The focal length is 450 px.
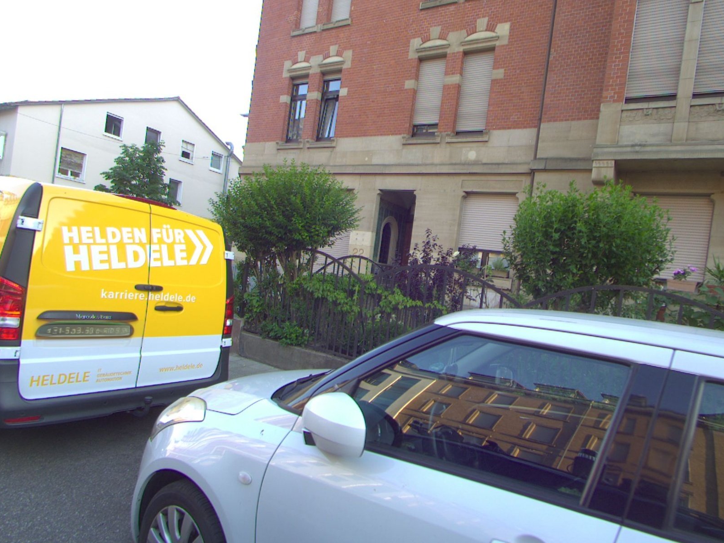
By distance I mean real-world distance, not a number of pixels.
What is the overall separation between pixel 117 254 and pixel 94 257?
152 millimetres

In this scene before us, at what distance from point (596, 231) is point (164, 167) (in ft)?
112

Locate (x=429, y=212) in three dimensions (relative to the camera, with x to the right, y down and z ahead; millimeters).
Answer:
(1825, -1522, 11987)

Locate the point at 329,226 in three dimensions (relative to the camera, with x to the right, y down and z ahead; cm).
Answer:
(-44, -61, 631)

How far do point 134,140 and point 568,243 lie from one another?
108 feet

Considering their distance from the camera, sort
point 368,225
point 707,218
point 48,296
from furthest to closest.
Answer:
point 368,225, point 707,218, point 48,296

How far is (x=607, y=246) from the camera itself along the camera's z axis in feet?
13.6

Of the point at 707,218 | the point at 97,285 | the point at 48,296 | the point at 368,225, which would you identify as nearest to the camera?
the point at 48,296

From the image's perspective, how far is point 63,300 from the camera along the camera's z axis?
119 inches

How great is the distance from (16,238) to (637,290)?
4.84 meters

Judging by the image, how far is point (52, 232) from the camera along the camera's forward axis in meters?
3.04

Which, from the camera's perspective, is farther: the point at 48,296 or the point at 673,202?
the point at 673,202

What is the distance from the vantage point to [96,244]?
127 inches

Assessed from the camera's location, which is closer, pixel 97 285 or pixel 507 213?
pixel 97 285

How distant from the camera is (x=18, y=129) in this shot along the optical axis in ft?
86.0

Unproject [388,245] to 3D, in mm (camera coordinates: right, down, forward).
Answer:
(863, -775, 14246)

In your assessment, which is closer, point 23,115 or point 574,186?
point 574,186

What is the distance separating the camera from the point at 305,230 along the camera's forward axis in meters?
6.06

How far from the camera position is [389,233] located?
46.5 feet

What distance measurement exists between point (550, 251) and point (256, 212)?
3.94 metres

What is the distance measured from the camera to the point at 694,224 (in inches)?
336

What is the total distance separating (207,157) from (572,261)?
117 ft

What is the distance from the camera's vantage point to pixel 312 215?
19.8ft
